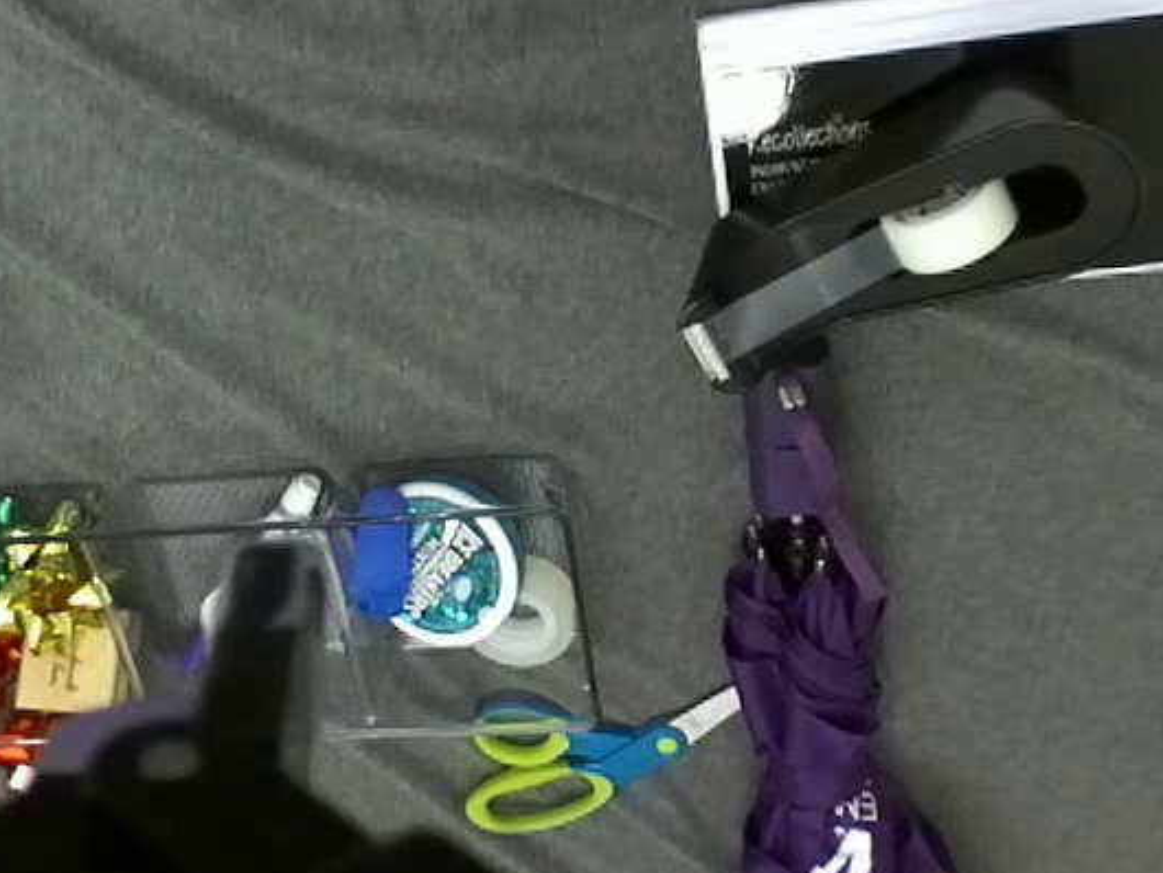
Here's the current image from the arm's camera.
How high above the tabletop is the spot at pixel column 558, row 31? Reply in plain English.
The spot at pixel column 558, row 31 is 0.0 cm above the tabletop.

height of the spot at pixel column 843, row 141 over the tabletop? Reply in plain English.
The spot at pixel column 843, row 141 is 1.9 cm above the tabletop.

